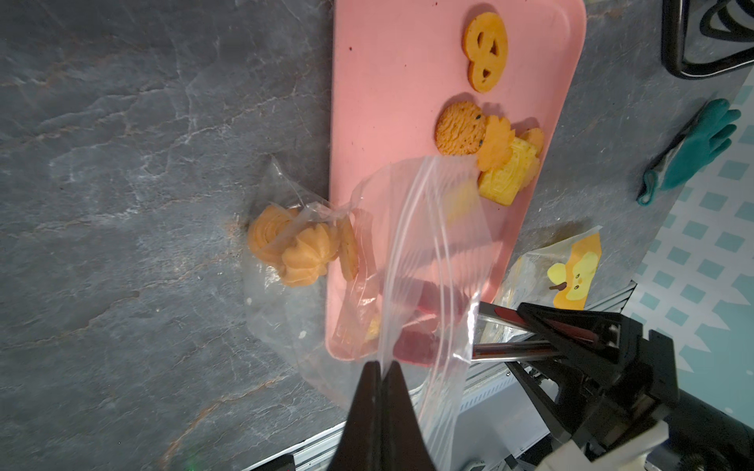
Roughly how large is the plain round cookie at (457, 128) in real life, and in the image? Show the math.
True span: about 4.1 cm
Opposite edges: (435, 128), (485, 128)
Span in pixels = 485 - 435 = 50 px
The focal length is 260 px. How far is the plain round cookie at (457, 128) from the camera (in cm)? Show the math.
Distance from the camera = focal length * true span / span in pixels = 260 * 4.1 / 50 = 21.3 cm
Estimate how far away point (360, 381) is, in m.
0.082
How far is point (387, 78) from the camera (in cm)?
17.4
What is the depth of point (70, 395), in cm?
16.9
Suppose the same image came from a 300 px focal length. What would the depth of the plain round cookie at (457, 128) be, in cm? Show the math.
Distance from the camera = focal length * true span / span in pixels = 300 * 4.1 / 50 = 24.6 cm
